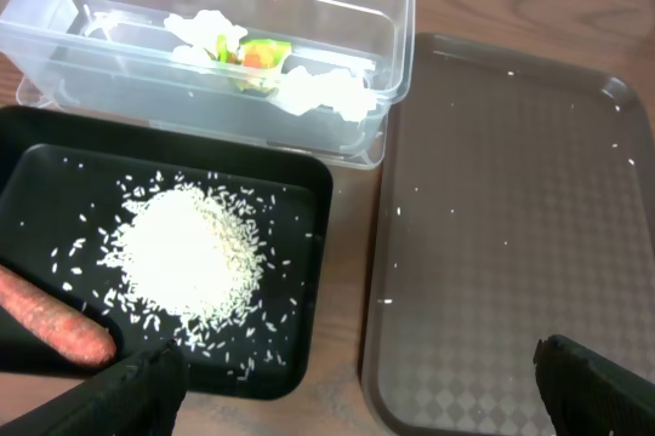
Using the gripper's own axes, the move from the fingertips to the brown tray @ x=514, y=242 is 150 mm right, 114 mm down and 257 mm forward.
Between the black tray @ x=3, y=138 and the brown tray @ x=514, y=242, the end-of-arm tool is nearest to the brown tray.
